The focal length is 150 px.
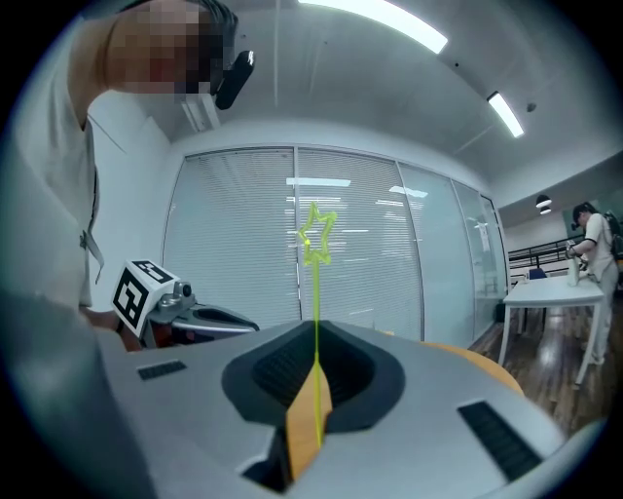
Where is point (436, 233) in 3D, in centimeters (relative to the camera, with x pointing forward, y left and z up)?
(131.9, -132.8, 16.3)

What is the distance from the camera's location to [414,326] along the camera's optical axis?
3.644ft

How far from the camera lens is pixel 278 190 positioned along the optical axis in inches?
43.41

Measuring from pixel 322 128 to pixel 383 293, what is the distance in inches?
67.58

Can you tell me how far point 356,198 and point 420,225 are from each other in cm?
73.3

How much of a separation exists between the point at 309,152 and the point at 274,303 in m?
1.308

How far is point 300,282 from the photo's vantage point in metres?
1.008

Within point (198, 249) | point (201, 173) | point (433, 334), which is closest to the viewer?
point (198, 249)

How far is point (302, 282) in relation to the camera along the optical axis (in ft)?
3.314

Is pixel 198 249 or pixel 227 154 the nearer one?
pixel 198 249

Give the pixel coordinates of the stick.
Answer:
[315,297]

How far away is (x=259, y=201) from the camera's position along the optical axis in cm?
106.3

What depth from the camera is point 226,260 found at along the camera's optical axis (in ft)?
3.107

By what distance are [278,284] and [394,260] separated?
967 millimetres

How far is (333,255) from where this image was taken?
1.086 m

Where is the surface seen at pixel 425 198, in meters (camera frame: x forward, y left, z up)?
(1.379, -1.262, 0.566)

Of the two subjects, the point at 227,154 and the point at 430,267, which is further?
the point at 430,267

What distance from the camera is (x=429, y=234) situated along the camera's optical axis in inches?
51.02
